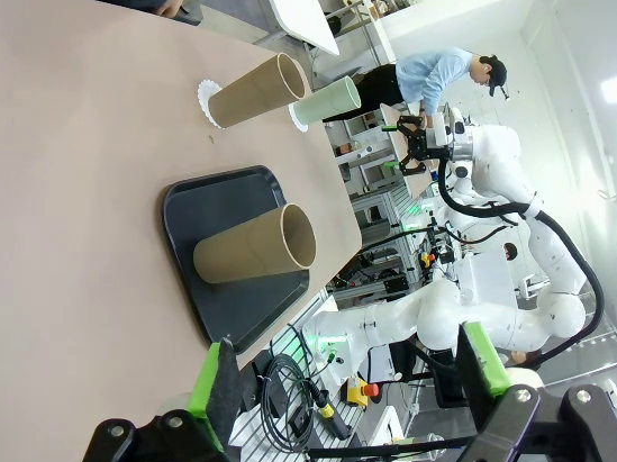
**Question:** Is it the case that the surface at (127, 20) lies farther from the camera than the surface at (584, 21)?
**Answer:** no

**Question:** Is it the case that the surface at (384, 290) lies farther from the camera than the surface at (473, 110)?
**Answer:** no

**Question:** Is it the case that the surface at (248, 77) lies farther from the camera than the surface at (611, 109)?
**Answer:** no

**Question:** Estimate depth: the surface at (374, 237). Use a full sentence.
**Answer:** The distance from the camera to the surface at (374, 237) is 2.79 m.

**Question:** distance between the surface at (584, 21) and the surface at (248, 77)? Use a full sentence.
**Answer:** In the real scene, the surface at (584, 21) and the surface at (248, 77) are separated by 4.18 m, point to point.

